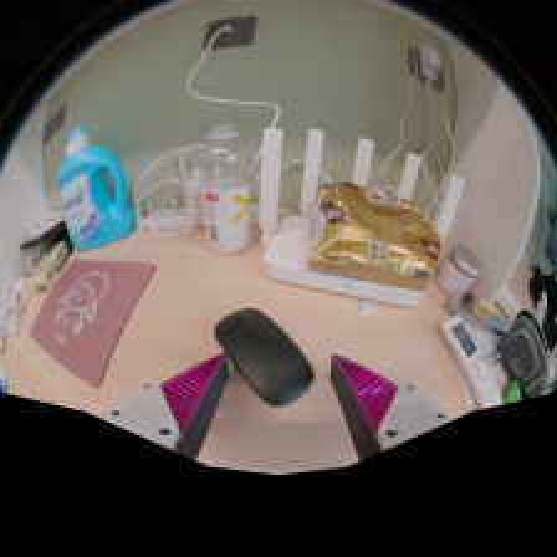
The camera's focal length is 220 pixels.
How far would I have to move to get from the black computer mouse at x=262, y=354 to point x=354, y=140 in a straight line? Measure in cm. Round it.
about 37 cm
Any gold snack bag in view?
yes
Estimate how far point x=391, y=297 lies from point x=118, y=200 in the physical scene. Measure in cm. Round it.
about 49 cm
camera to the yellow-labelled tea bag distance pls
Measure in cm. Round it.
There isn't a yellow-labelled tea bag in this view.
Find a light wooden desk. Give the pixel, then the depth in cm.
x=175, y=312, 24 cm
